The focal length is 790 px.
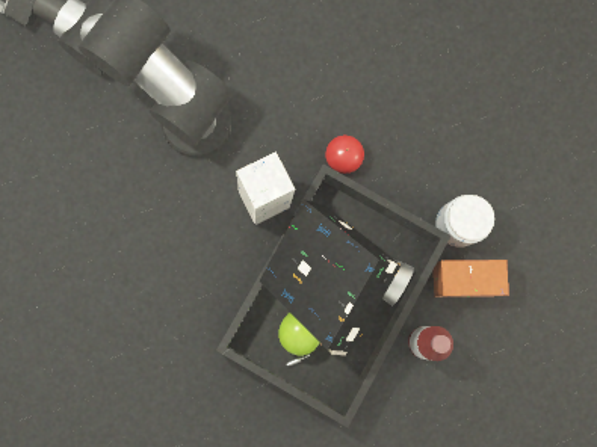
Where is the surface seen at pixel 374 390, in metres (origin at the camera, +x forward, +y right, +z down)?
(1.455, 0.136, 0.301)

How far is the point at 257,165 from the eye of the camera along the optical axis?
128.2 cm

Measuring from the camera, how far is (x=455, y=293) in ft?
4.641

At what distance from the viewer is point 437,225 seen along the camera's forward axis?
1.483m

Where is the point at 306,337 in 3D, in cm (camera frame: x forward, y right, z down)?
(137.8, 1.2, 19.6)

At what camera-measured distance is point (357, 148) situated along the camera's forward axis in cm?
144.9

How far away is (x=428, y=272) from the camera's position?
141.2cm

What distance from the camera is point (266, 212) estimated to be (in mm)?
1384

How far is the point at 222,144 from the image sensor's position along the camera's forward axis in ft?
4.843

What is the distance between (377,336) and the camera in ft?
4.806

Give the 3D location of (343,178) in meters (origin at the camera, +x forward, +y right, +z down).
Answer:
(1.425, 0.081, -0.081)

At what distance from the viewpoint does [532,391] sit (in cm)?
147.1
